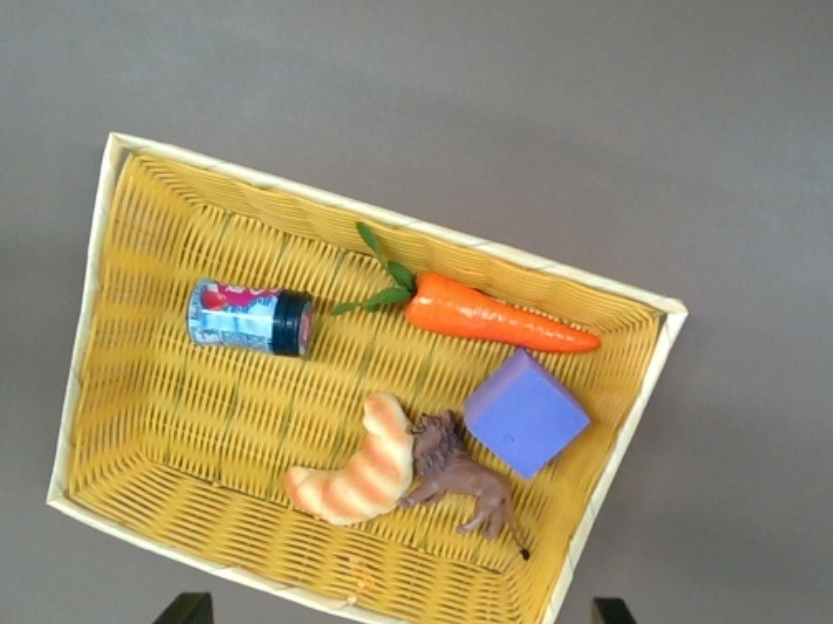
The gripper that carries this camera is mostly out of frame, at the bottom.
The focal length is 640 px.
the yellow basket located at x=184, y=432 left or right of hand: left
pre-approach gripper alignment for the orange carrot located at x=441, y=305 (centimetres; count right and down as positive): (+0.6, -7.7)
